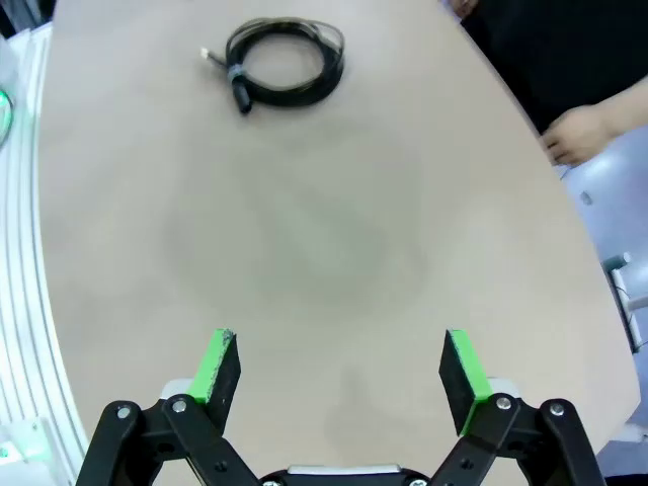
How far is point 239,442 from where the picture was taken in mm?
From the lens, point 239,442 is about 272 millimeters away.
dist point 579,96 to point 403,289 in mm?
distance from point 579,96 to point 403,289 is roughly 466 millimeters
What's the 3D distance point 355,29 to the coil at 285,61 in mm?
Point 355,29 and the coil at 285,61 sit about 115 millimeters from each other.
